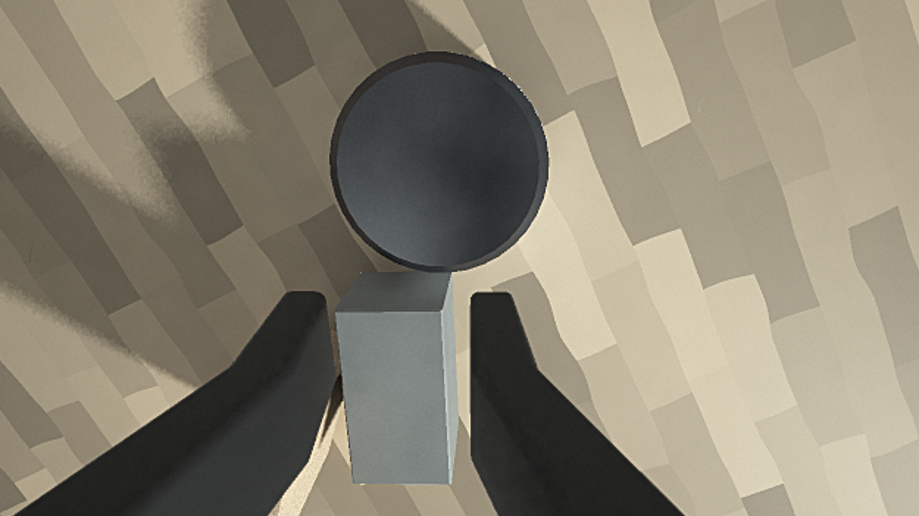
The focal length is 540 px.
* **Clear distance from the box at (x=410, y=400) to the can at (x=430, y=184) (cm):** 1
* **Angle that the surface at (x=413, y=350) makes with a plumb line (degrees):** 90
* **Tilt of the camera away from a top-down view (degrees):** 17
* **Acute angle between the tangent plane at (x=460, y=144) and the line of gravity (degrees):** 90
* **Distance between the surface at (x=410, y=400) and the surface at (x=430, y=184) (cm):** 9
